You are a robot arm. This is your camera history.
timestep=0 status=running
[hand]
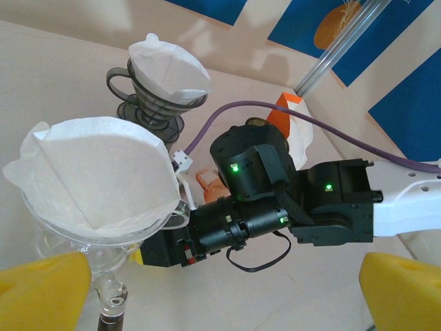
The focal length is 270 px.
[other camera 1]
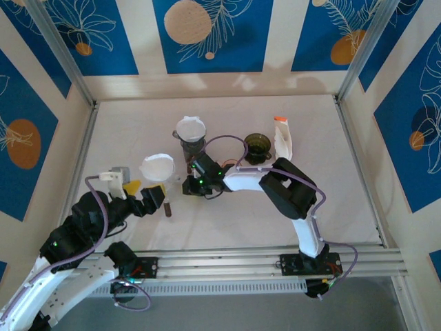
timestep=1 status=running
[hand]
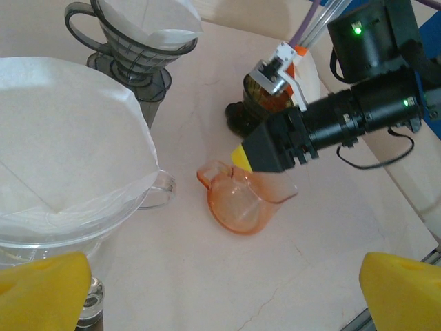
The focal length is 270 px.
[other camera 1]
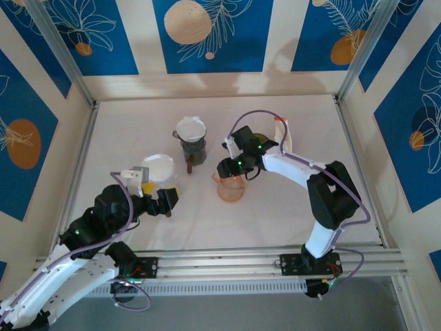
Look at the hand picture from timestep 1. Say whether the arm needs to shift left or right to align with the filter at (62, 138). Left, as far as I can tell.
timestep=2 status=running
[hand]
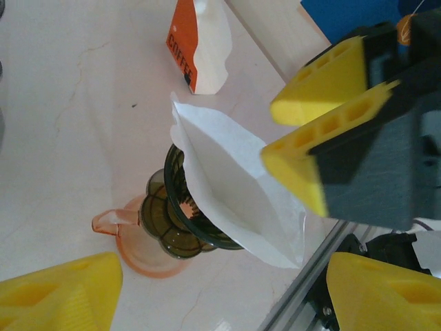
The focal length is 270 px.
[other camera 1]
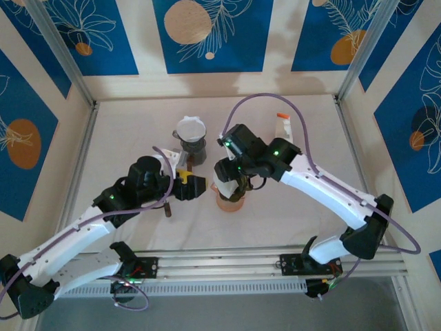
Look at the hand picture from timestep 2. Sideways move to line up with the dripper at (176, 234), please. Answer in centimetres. Maybe 4.4 centimetres to the left.
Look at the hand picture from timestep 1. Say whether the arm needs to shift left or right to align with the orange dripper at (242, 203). The orange dripper at (242, 203)? right.
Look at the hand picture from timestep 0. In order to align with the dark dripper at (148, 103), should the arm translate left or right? Left, judging by the image.
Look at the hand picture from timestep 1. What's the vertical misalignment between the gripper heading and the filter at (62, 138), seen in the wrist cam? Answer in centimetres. Just 2.1 centimetres up.
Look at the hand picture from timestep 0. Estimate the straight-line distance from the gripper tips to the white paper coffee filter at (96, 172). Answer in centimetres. 14.8 centimetres.
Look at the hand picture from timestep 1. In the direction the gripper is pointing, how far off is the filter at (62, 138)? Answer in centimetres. Around 7.1 centimetres forward.
